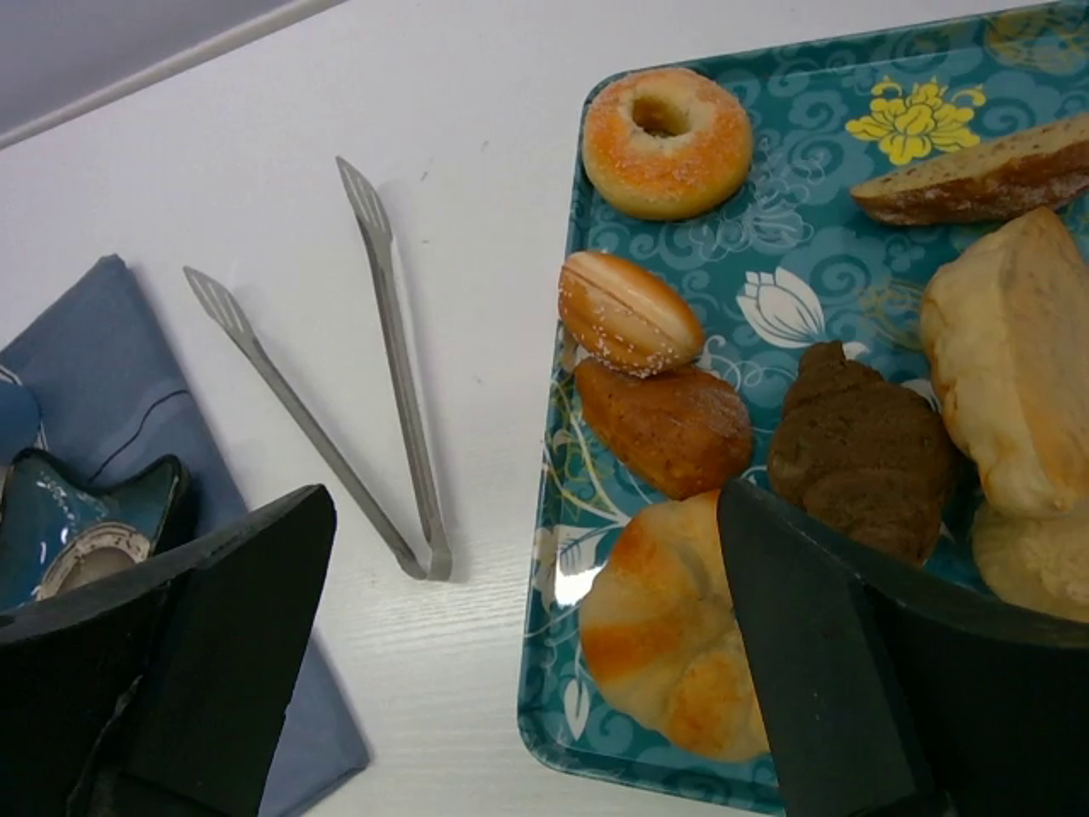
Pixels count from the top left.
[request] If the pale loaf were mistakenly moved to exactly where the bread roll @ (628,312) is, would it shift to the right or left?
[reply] left
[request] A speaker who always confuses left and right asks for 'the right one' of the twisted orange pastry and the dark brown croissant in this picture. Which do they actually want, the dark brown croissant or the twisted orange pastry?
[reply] the twisted orange pastry
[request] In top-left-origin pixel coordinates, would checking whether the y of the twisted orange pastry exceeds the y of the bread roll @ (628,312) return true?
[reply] yes
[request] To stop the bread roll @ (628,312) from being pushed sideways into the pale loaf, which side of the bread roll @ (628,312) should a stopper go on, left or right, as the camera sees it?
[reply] right
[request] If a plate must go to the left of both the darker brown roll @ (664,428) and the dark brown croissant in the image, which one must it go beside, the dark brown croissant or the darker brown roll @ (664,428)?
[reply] the darker brown roll
